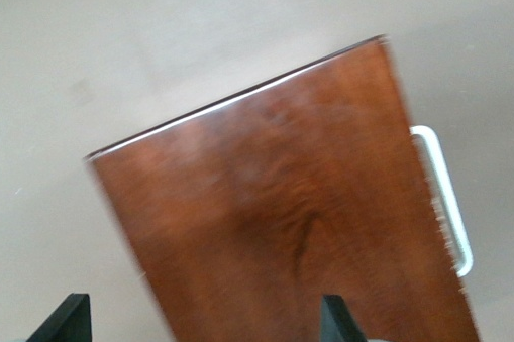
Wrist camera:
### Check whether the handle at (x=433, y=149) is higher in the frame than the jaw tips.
Yes.

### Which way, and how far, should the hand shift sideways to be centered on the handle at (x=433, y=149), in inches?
For the handle at (x=433, y=149): 8.0in right.

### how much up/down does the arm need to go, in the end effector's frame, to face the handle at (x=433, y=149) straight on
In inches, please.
Should be 2.2in up.

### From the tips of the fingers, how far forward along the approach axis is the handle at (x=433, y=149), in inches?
8.4in ahead.

